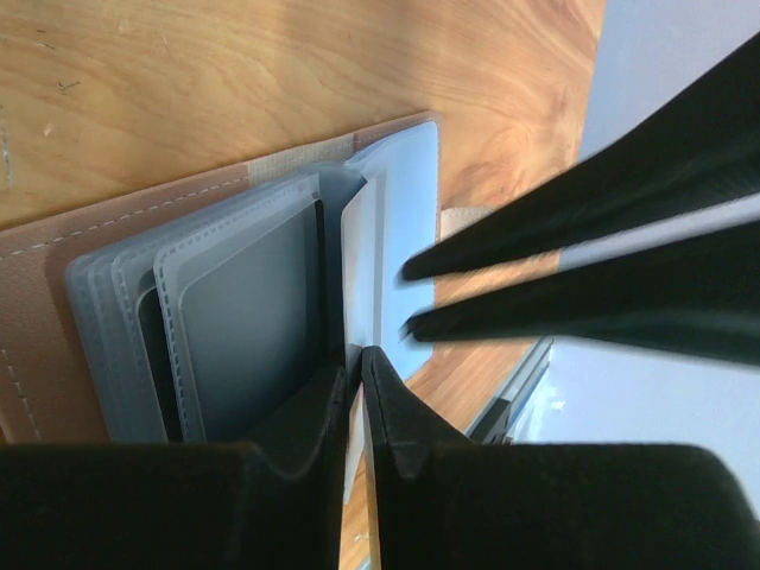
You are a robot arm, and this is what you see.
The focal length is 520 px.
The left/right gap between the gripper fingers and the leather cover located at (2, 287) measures 5.2 cm left.
